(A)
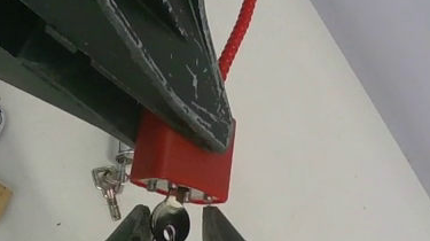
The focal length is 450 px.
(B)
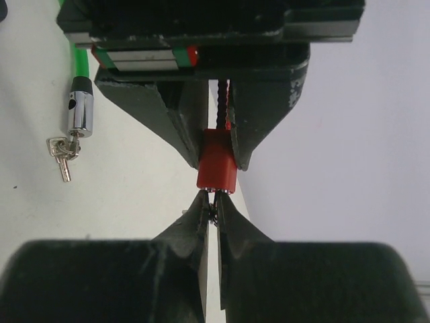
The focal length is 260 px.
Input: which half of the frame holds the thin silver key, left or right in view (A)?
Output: left
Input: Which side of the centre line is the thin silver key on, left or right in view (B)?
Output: left
